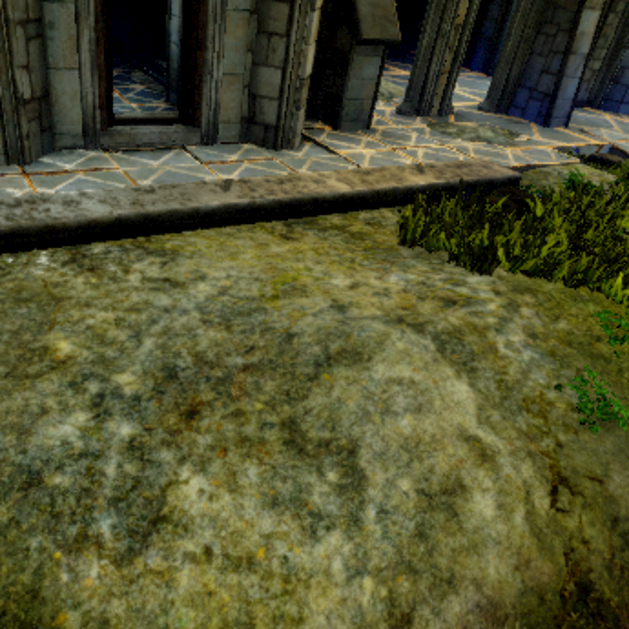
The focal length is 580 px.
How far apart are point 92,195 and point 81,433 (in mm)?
3205

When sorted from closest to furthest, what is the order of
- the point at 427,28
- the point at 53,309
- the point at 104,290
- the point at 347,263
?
the point at 53,309, the point at 104,290, the point at 347,263, the point at 427,28

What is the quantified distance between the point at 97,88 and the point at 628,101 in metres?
12.5

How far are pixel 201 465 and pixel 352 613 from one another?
1.23 m

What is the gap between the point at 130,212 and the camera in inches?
227

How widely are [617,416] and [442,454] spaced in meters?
1.37

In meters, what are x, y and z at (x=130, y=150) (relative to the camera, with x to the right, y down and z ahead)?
(-2.45, -2.11, 7.70)

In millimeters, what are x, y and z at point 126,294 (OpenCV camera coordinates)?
(-1579, -150, 4762)

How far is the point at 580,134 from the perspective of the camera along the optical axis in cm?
1230

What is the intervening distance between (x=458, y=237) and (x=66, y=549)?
4.57 metres

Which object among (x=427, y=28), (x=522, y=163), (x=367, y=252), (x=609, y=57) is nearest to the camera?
(x=367, y=252)

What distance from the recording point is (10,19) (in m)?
5.93

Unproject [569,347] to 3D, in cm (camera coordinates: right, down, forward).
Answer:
(195, 28, 472)

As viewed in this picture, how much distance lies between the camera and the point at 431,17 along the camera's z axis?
1082cm

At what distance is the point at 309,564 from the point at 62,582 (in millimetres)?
1384

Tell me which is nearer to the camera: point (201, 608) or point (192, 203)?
point (201, 608)

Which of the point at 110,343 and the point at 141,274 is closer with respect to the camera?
the point at 110,343

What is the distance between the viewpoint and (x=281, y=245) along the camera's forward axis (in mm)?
6126

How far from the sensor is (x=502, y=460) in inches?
147

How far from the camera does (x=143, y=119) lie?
789 centimetres

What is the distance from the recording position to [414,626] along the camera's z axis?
3227 mm

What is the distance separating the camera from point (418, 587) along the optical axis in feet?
10.8

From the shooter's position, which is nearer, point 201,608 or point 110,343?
point 201,608
